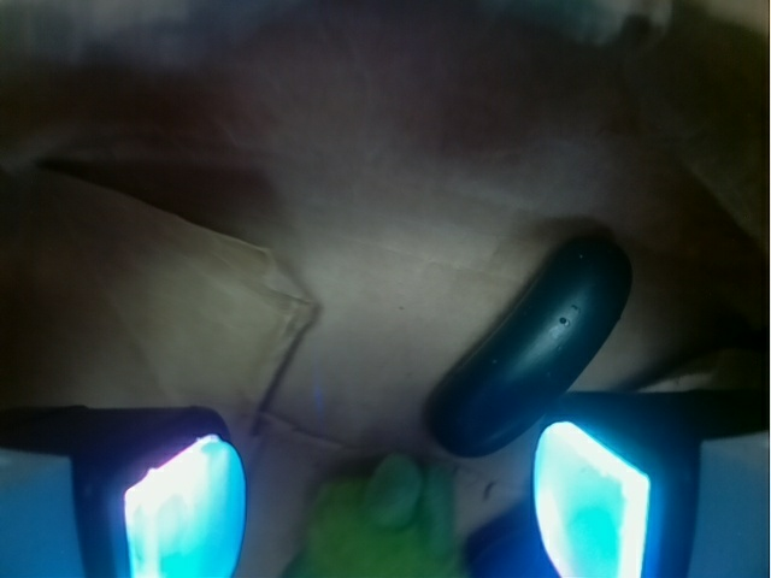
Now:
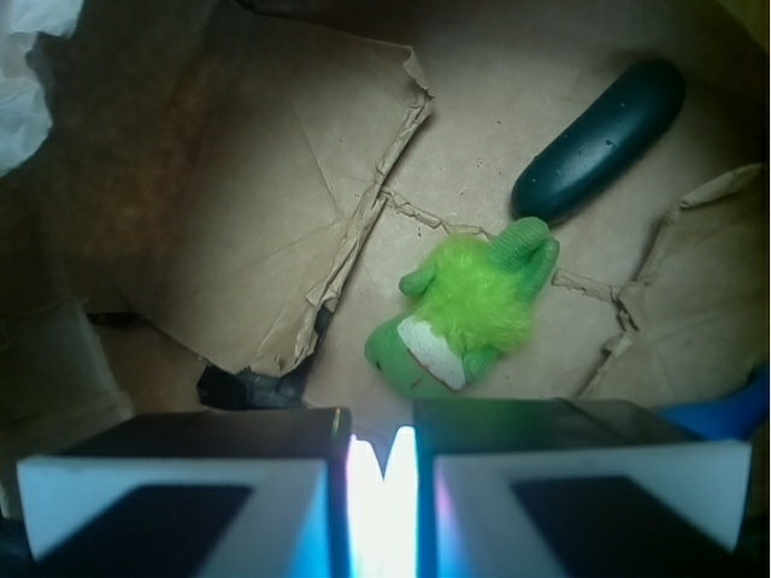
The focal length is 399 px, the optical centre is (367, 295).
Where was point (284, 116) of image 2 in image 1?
[103, 317]
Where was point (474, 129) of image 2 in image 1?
[370, 321]
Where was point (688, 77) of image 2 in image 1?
[630, 245]
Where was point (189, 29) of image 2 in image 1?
out of view
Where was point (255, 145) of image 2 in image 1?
[68, 359]
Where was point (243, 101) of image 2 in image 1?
[40, 296]
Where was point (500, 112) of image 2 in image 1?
[401, 297]
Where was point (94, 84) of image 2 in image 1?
out of view
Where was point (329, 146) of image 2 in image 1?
[174, 359]
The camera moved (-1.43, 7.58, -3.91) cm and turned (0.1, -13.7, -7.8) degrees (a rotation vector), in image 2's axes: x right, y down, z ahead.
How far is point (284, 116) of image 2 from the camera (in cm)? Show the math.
Match in image 1: (103, 317)
Lens distortion: too large to triangulate
Depth by eye ≈ 17.1 cm
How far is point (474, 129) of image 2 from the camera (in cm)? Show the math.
Match in image 1: (370, 321)
Lens distortion: small
With the camera's turn undone = (370, 321) rotated by (-0.1, 13.7, 7.8) degrees = (463, 329)
Shift in y = 329 - 129 = 200 px
Pixels from centre = 329 - 295 = 34 px
Depth = (focal length * move down - pixels from centre * move ahead) / shift = (399 * 7.58 - 34 * (-3.91)) / 200 = (3024.42 - (-132.94)) / 200 = 3157.36 / 200 = 15.8 cm
